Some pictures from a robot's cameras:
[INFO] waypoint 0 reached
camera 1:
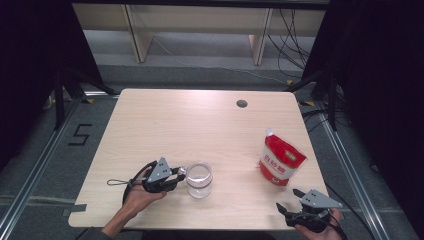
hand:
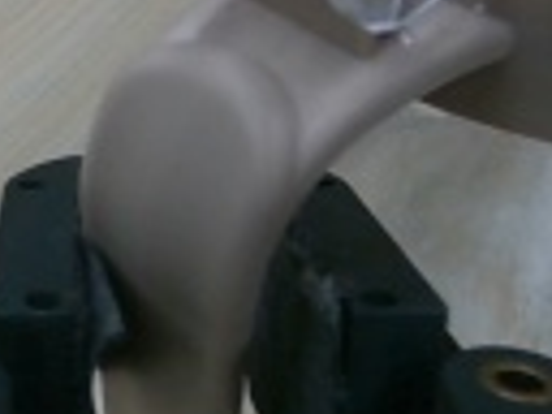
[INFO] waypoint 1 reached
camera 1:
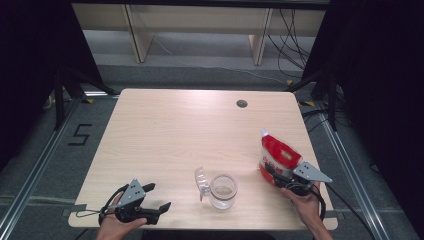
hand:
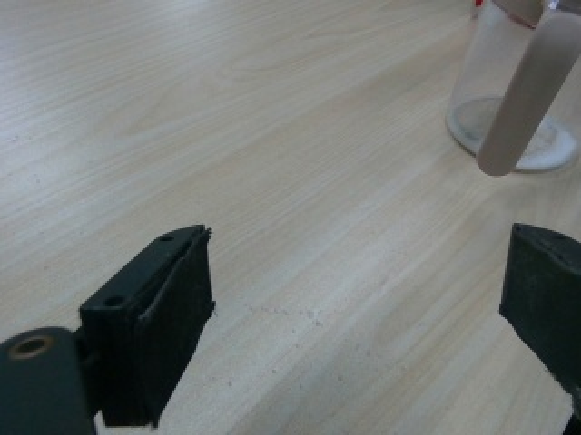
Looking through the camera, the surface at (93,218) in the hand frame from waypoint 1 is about 19.1 centimeters away.
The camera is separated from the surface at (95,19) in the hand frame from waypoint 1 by 31.7 centimeters.
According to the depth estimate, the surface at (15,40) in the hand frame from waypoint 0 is 20.2 centimeters from the camera.
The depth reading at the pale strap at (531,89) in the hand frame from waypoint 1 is 14.7 centimeters.
